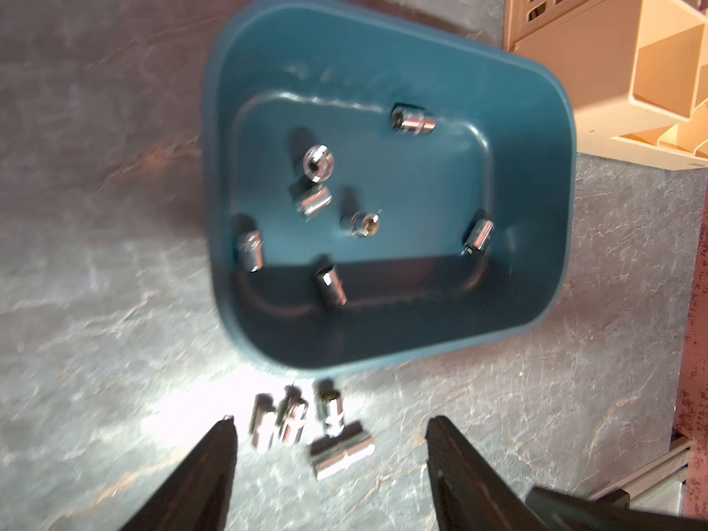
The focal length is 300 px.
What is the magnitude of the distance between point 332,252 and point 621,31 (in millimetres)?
221

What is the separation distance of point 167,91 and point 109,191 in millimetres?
61

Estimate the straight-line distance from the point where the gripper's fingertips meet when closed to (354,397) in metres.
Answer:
0.150

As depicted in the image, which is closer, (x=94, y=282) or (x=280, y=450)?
(x=94, y=282)

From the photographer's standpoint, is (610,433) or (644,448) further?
(644,448)

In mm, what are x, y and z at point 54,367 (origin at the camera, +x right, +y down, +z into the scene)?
(-161, 51, 147)

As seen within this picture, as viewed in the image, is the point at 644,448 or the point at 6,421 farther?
the point at 644,448

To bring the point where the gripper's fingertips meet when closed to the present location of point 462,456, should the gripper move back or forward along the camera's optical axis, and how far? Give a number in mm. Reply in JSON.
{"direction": "back", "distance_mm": 18}

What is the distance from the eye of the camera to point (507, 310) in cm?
23.4

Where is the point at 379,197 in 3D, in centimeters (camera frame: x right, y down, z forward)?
(1.8, -4.8, 22.6)

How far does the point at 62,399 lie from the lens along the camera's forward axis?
150mm

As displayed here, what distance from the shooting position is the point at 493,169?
26.7 centimetres

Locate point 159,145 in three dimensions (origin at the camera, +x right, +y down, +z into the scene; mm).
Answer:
(-110, -64, 160)

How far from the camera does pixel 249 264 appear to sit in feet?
0.569

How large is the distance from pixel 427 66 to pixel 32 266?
23.9 cm

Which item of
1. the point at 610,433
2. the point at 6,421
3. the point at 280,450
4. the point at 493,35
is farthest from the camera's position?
the point at 610,433

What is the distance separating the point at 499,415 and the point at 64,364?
1.192 feet

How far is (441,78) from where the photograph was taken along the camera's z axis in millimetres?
195

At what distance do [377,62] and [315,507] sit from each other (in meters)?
0.294

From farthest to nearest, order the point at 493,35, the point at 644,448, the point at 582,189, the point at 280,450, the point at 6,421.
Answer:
the point at 644,448 > the point at 582,189 > the point at 493,35 > the point at 280,450 > the point at 6,421

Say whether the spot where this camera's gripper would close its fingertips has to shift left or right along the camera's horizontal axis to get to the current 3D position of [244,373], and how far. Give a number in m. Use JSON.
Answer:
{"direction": "left", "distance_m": 0.066}

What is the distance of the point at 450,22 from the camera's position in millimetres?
243

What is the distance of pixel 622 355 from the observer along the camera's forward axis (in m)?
0.428

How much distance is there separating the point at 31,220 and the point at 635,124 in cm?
39.4

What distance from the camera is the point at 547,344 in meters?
0.349

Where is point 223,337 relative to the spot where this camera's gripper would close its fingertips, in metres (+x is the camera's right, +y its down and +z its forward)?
(-0.077, -0.006, 0.091)

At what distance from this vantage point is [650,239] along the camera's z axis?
1.406ft
